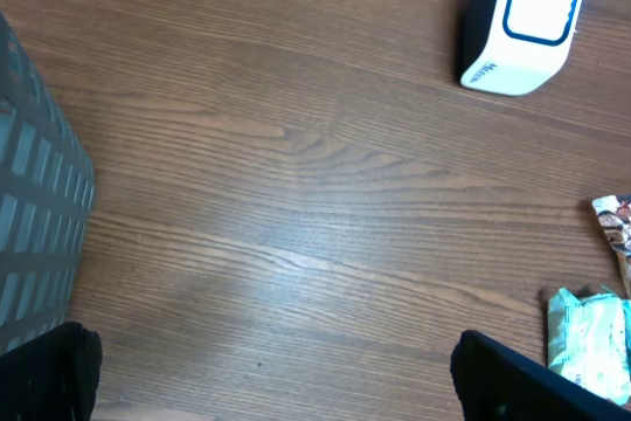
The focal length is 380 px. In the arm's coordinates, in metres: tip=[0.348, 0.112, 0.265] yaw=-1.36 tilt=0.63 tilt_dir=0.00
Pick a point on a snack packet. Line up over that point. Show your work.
Snack packet: pixel (588, 358)
Where the gripper would land: (227, 292)
Error right in the picture ≈ 0.362 m
Error up in the picture ≈ -0.065 m
Picture right, in the arm's axes = (cos(yaw), sin(yaw)) = (cos(-1.36), sin(-1.36)) = (0.209, -0.978)
Picture up, in the arm's axes = (-sin(yaw), cos(yaw)) = (0.978, 0.209)
Move = error right × picture right + error up × picture up = 0.362 × (0.209, -0.978) + (-0.065) × (0.978, 0.209) = (0.012, -0.368) m
Target = tip + move = (0.348, 0.112) + (0.012, -0.368) = (0.360, -0.256) m
Length of the move = √(0.012² + (-0.368)²) = 0.368 m
Lined up already (within 0.02 m)? 0.368 ≥ 0.02, so no
